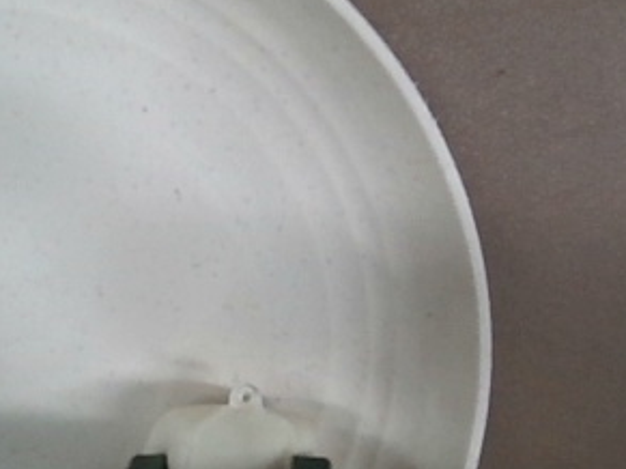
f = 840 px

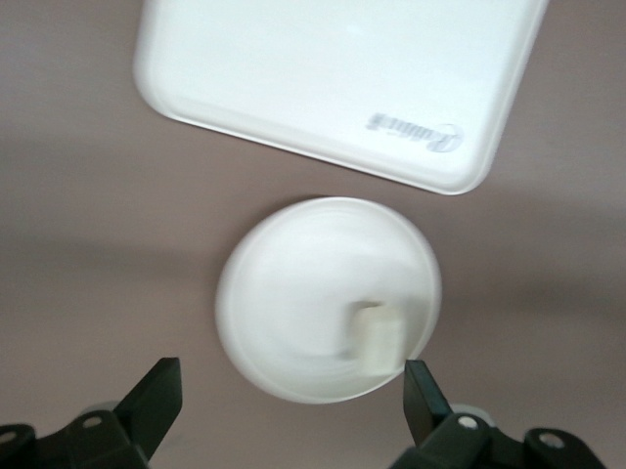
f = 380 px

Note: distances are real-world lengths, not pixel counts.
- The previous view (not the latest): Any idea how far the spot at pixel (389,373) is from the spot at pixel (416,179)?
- 42 millimetres
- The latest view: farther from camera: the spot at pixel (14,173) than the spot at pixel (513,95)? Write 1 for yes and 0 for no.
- 0
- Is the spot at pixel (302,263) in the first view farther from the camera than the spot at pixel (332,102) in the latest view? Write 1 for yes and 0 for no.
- 0
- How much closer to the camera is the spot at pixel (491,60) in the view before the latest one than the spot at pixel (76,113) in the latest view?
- 109 millimetres
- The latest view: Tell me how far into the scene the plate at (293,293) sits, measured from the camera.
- 355 millimetres
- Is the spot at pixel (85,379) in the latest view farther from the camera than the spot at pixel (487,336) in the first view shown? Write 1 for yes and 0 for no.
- 1
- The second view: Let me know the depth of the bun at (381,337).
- 354 millimetres
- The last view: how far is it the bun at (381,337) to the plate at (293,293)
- 92 millimetres
